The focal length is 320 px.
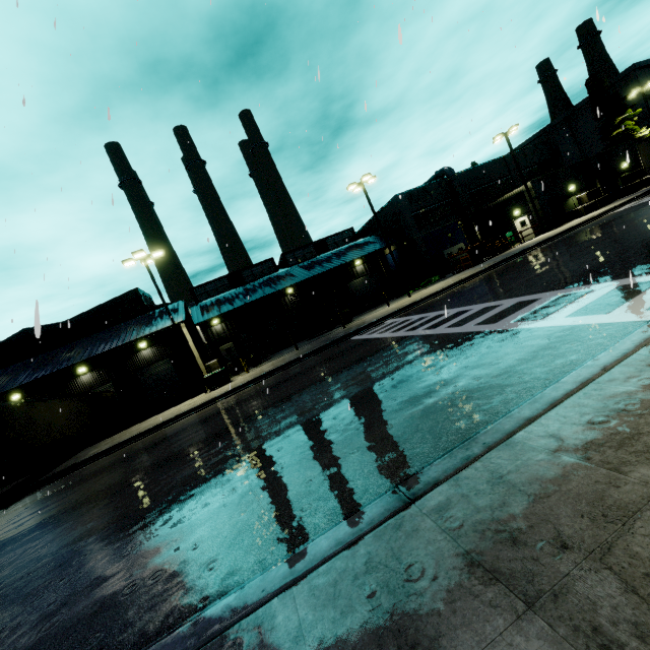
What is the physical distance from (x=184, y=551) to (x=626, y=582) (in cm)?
477

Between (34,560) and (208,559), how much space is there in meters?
5.38

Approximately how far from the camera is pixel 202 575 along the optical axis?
3787 mm

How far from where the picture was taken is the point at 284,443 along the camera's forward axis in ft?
22.5

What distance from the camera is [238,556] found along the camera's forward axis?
12.6ft

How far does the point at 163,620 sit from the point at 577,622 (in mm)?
3741

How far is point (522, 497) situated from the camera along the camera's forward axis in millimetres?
2578

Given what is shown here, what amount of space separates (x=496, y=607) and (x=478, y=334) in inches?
290

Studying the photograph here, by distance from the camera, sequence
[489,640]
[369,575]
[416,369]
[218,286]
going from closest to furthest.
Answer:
[489,640]
[369,575]
[416,369]
[218,286]

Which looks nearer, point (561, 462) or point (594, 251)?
point (561, 462)

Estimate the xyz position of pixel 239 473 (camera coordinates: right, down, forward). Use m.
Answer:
(-1.66, 2.89, 6.30)

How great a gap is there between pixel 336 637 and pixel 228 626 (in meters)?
1.01

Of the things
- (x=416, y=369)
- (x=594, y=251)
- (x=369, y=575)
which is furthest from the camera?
(x=594, y=251)

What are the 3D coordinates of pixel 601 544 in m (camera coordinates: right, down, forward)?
(1.69, 1.34, 1.98)

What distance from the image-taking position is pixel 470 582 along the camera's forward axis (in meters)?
2.10

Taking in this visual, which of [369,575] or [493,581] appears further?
[369,575]

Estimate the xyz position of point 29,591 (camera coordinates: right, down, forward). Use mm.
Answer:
(-4787, 4326, 5273)

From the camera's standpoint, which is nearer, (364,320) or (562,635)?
(562,635)

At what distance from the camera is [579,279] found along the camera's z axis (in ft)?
31.2

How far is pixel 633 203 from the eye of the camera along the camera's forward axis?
24766mm

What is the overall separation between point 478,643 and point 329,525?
6.99 ft

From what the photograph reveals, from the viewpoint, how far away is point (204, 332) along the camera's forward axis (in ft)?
119

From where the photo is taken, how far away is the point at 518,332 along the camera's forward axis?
730 centimetres
